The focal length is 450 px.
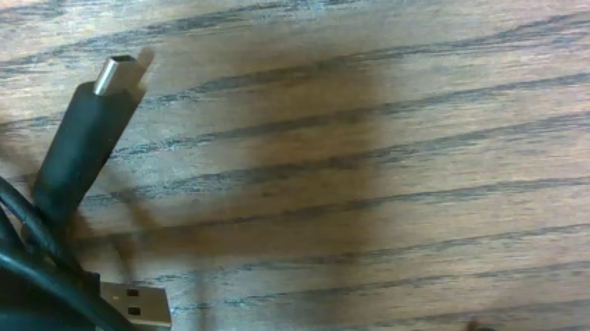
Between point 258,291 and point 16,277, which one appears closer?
point 16,277

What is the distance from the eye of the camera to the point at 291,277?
0.094m

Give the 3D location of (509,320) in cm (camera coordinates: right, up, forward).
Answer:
(4.6, -3.3, 10.0)

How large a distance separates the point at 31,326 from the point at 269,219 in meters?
0.047

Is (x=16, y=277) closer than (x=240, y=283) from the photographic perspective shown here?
Yes

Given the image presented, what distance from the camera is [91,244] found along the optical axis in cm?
8.9

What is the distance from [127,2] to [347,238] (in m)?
0.062

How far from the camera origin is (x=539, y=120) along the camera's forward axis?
0.092m

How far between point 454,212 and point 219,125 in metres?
0.050

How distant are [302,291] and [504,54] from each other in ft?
0.198

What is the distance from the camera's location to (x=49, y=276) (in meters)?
0.070

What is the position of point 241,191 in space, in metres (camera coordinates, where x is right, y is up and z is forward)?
(-0.011, -0.005, 0.090)

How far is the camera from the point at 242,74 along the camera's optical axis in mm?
86

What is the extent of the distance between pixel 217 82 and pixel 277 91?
0.011m

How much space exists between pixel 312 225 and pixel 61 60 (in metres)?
0.058

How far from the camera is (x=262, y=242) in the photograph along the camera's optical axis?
0.092 m

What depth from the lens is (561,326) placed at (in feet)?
0.330

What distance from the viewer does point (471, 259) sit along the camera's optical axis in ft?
0.316

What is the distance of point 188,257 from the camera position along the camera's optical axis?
0.300 feet

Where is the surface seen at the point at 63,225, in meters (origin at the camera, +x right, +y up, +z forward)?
(-0.045, -0.012, 0.084)
